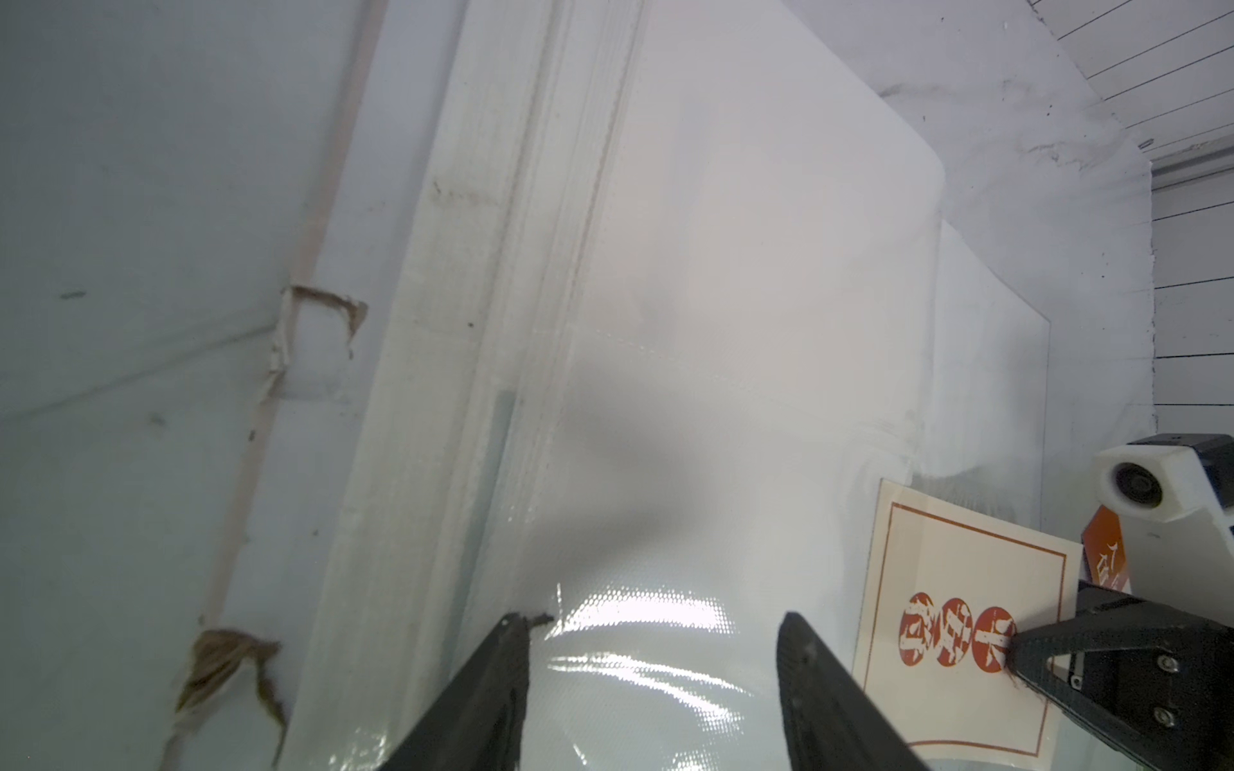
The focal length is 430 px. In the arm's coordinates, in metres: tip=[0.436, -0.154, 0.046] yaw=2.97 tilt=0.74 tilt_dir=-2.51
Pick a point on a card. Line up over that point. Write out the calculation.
Card: at (966, 579)
Going straight down, the gripper lands at: (579, 585)
Error right in the image ~ 0.172 m
Error up in the image ~ -0.025 m
Image right, in the arm's axes = (cos(yaw), sin(yaw)) = (cos(2.97), sin(2.97)) = (-0.985, 0.171)
Image up, in the arm's axes = (-sin(yaw), cos(yaw)) = (-0.171, -0.985)
Move = error right * image right + error up * image up = 0.172 * (-0.985, 0.171) + (-0.025) * (-0.171, -0.985) = (-0.165, 0.054) m
Goal = tip + move = (0.436, -0.154) + (-0.165, 0.054) = (0.271, -0.100) m
Length of the move = sqrt((-0.165)**2 + 0.054**2) = 0.174 m
Lined up before the move (within 0.02 m)? 0.174 >= 0.02, so no
